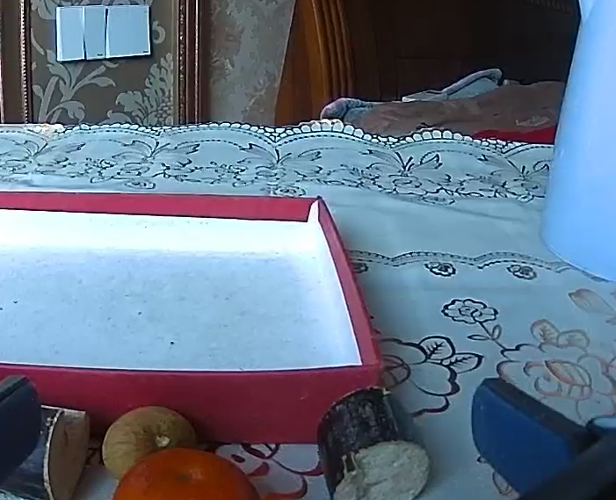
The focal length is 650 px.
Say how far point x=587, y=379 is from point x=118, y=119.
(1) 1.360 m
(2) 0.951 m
(2)
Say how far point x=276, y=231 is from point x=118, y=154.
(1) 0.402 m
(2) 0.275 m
(2)
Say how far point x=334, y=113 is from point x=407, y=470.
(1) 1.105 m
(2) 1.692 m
(1)
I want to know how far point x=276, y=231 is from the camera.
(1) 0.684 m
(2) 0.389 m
(2)
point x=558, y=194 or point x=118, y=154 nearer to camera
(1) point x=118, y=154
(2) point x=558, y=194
(2)
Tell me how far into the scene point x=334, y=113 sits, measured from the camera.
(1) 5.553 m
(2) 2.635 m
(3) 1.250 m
(3)
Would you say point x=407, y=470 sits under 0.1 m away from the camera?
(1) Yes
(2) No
(2)
